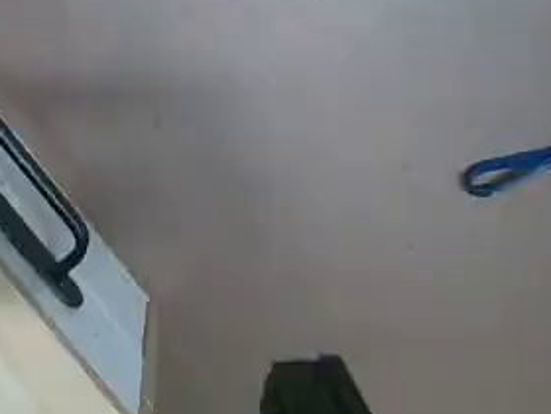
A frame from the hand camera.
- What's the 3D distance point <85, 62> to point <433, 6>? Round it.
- Somewhere around 0.26 meters.
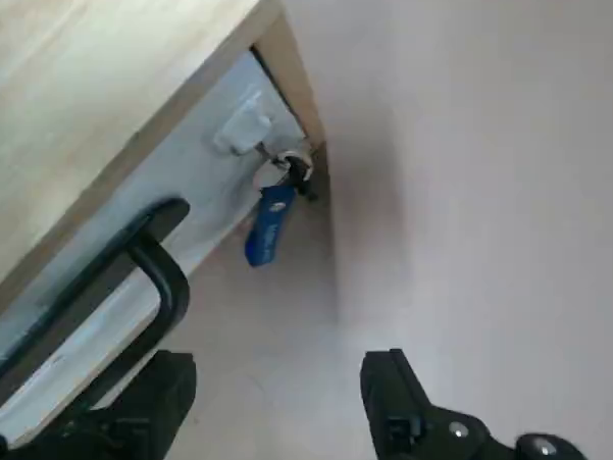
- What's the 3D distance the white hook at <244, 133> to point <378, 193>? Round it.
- Somewhere around 0.17 meters.
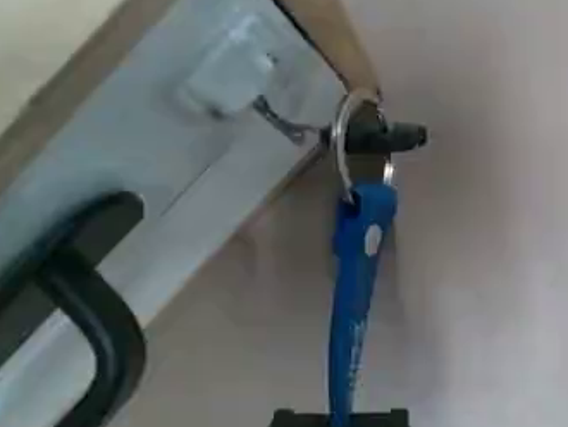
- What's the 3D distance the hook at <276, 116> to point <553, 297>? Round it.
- Somewhere around 0.17 meters.
